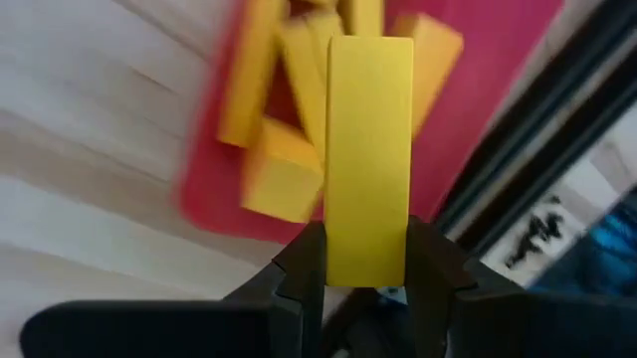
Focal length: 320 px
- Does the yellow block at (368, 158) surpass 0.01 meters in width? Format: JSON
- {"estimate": true}
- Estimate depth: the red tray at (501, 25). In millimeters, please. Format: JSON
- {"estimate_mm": 163}
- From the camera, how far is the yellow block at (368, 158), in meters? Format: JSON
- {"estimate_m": 0.091}
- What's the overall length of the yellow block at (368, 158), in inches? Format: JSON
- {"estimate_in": 2.8}
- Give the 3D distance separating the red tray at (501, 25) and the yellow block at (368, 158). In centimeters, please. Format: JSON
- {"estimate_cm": 12.8}
